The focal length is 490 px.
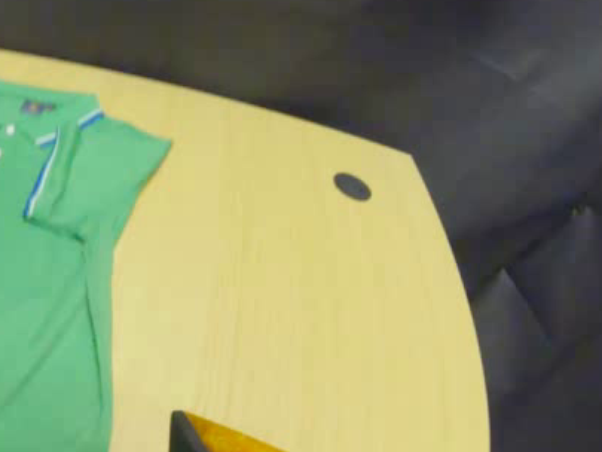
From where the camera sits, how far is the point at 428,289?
1.744ft

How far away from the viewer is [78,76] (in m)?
0.596

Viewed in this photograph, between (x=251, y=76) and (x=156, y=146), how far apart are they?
0.227 m

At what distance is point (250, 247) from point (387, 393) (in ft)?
0.667

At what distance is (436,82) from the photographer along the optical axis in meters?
0.693

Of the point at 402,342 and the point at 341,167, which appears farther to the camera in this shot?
the point at 341,167

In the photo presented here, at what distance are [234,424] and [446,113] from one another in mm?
610

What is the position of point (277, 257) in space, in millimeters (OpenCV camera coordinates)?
(-23, 34, 465)

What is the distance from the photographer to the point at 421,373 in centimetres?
43.4

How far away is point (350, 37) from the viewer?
0.639 meters

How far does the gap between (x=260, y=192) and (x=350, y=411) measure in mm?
283

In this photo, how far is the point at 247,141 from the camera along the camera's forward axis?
0.618 metres

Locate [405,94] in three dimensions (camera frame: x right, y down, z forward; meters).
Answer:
(0.178, -0.214, 0.708)

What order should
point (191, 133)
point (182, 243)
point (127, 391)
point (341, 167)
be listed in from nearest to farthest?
point (127, 391), point (182, 243), point (191, 133), point (341, 167)

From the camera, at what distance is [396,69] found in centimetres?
67.7

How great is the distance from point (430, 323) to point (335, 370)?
14.9 centimetres

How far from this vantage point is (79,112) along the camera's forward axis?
51.5 cm

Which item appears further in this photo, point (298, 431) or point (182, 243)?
point (182, 243)

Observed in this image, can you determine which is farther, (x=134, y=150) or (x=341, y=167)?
(x=341, y=167)

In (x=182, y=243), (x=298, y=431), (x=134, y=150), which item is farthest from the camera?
(x=134, y=150)

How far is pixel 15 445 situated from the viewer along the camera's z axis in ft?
0.743

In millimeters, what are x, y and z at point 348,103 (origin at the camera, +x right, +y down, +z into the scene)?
(85, -203, 719)

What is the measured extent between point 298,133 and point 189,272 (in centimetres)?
36.2
